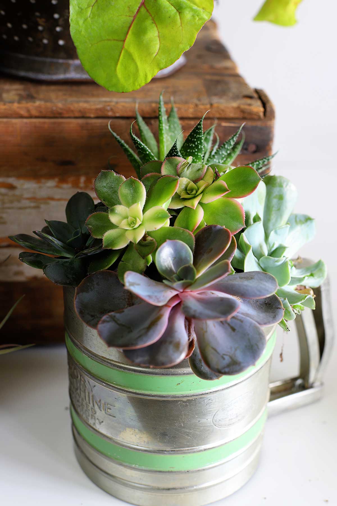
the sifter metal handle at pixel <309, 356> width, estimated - 2 cm
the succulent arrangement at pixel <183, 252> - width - 17 cm
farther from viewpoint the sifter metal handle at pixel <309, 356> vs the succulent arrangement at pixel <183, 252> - the sifter metal handle
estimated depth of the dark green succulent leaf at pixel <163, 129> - 50 cm
